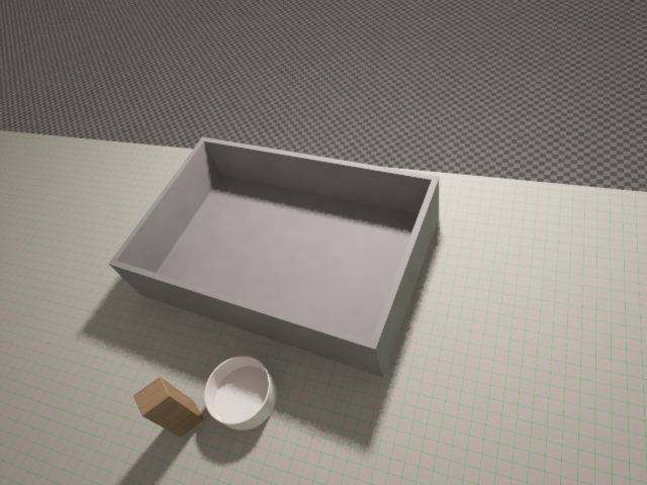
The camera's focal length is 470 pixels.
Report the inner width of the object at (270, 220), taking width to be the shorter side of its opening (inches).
9.9

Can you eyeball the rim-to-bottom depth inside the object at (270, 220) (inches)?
3.3

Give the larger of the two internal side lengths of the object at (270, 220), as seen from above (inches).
15.5

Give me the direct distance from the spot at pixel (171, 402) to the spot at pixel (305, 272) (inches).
10.4

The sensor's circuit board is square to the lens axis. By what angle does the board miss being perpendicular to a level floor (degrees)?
53

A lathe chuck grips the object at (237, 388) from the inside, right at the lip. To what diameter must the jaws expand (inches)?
3.3

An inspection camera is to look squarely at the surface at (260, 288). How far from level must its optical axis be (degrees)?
90

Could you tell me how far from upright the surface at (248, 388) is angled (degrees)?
90

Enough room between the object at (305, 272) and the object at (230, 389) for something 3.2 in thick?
no

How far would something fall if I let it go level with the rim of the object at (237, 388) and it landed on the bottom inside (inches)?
1.2

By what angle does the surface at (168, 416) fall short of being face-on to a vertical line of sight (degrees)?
90

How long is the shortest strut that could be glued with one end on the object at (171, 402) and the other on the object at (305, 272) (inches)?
4.5

